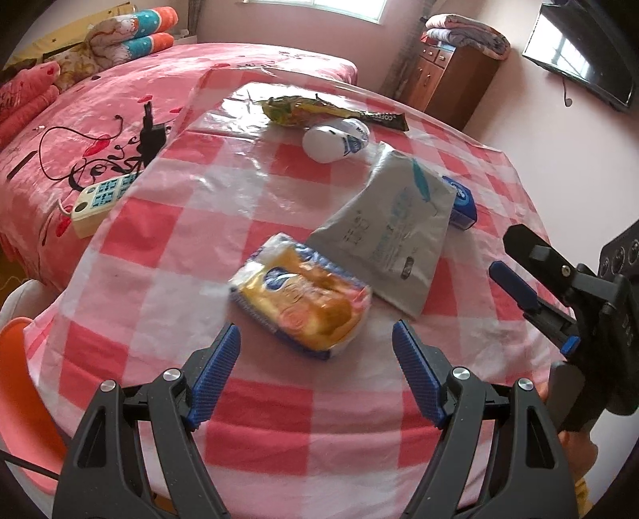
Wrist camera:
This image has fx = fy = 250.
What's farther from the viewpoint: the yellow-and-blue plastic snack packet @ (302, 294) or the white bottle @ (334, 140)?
white bottle

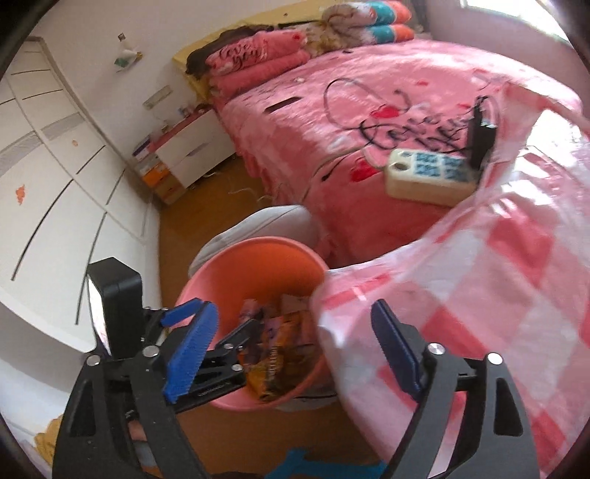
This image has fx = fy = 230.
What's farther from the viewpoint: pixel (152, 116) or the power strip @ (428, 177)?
pixel (152, 116)

